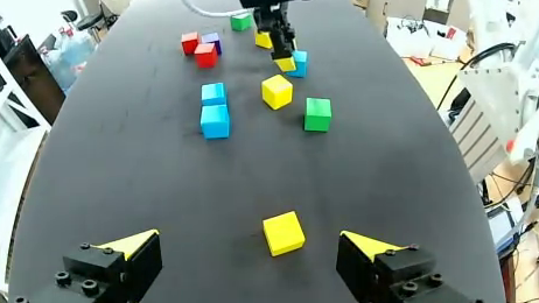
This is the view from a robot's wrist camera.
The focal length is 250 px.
**Can you tell me which is farther away, the purple cube at pixel column 210, row 40 or the lone yellow cube at pixel column 284, row 232?**
purple cube

**dist the lone yellow cube at pixel column 284, row 232 to the purple cube at pixel column 210, row 40 (cm)? Just the number.**
34.1

**Does a 1.6 centimeters opening suffice to grasp the lone yellow cube at pixel column 284, row 232 across its width?**
No.

